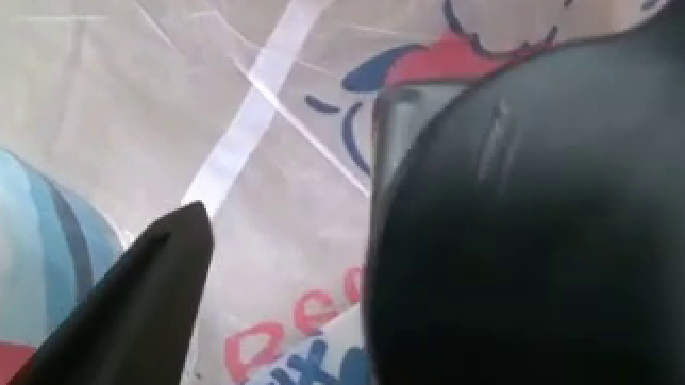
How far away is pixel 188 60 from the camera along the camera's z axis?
186 mm

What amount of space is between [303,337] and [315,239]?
0.94 inches

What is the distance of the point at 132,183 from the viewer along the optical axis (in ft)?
0.586

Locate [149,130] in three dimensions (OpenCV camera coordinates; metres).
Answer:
(-0.047, -0.015, 0.182)

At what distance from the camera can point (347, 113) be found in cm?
17.6

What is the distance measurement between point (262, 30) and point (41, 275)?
103 millimetres

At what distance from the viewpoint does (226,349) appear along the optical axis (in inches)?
6.45

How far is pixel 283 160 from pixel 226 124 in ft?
0.058

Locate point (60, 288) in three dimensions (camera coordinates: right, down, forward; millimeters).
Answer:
(-40, 14, 104)

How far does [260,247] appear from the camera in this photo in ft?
0.556

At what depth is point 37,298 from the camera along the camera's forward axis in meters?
0.098

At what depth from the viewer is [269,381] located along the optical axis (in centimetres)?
15.7

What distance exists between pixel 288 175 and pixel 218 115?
2.4 cm

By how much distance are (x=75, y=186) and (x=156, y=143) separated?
2.2cm

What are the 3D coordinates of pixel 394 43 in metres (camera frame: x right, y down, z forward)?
(0.014, -0.038, 0.179)

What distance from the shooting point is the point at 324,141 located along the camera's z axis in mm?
175

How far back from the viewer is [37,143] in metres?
0.185
